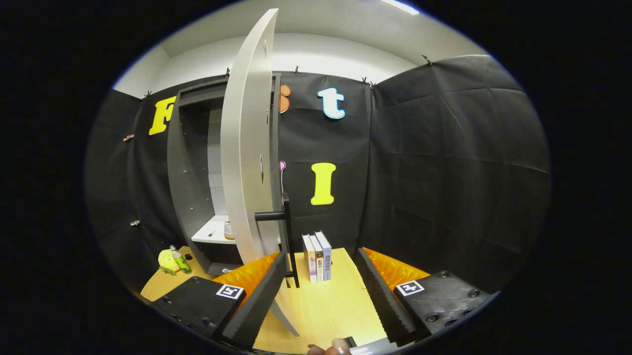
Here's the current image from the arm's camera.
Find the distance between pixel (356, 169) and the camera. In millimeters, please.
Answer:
Somewhere near 1088 millimeters.
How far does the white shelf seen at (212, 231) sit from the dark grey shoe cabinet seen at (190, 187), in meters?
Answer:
Around 0.215 meters, point to point.
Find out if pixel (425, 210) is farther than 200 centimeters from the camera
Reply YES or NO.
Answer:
NO
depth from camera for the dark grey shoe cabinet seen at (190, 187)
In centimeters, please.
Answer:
It's roughly 47.9 centimeters from the lens.
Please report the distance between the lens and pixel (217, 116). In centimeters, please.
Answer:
Maybe 61.1 centimeters.
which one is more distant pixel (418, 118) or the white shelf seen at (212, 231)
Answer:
Pixel (418, 118) is further.
